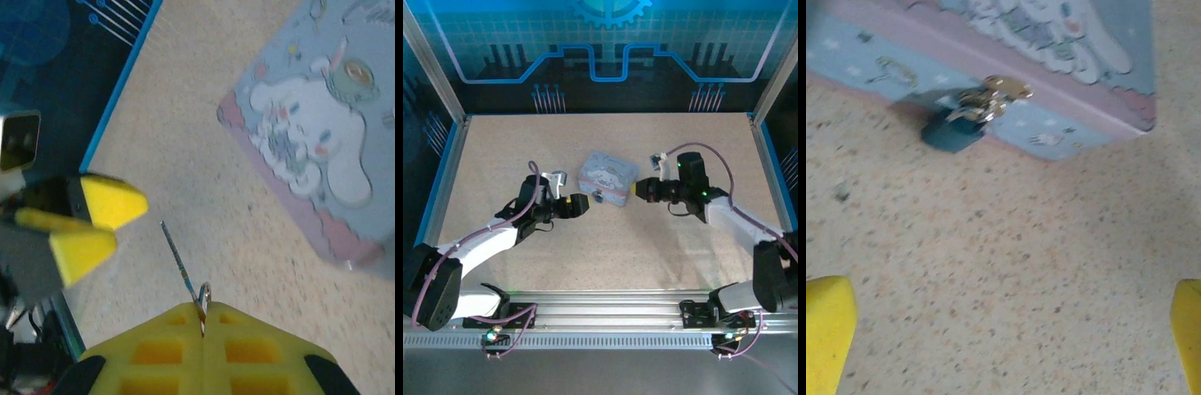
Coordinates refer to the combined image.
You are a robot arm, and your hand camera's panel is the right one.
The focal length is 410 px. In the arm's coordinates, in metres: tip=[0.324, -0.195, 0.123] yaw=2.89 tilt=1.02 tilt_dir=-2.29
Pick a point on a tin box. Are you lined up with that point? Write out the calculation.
Tin box: pixel (986, 5)
Going straight down, the gripper lands at: (864, 305)
Error right in the picture ≈ 0.008 m
Error up in the picture ≈ 0.112 m
Picture right, in the arm's axes = (cos(yaw), sin(yaw)) = (cos(2.89), sin(2.89)) = (-0.969, 0.249)
Picture up, in the arm's axes = (-sin(yaw), cos(yaw)) = (-0.249, -0.969)
Move = error right × picture right + error up × picture up = 0.008 × (-0.969, 0.249) + 0.112 × (-0.249, -0.969) = (-0.036, -0.107) m
Goal = tip + move = (0.324, -0.195) + (-0.036, -0.107) = (0.288, -0.302) m
Length of the move = √((-0.036)² + (-0.107)²) = 0.113 m
Lined up (within 0.02 m)? 0.113 ≥ 0.02, so no
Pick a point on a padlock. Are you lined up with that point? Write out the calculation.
Padlock: pixel (953, 129)
Going straight down, the gripper lands at: (864, 305)
Error right in the picture ≈ 0.024 m
Error up in the picture ≈ 0.080 m
Picture right, in the arm's axes = (cos(yaw), sin(yaw)) = (cos(2.89), sin(2.89)) = (-0.969, 0.249)
Picture up, in the arm's axes = (-sin(yaw), cos(yaw)) = (-0.249, -0.969)
Move = error right × picture right + error up × picture up = 0.024 × (-0.969, 0.249) + 0.080 × (-0.249, -0.969) = (-0.043, -0.072) m
Goal = tip + move = (0.324, -0.195) + (-0.043, -0.072) = (0.281, -0.267) m
Length of the move = √((-0.043)² + (-0.072)²) = 0.084 m
Lined up (within 0.02 m)? 0.084 ≥ 0.02, so no
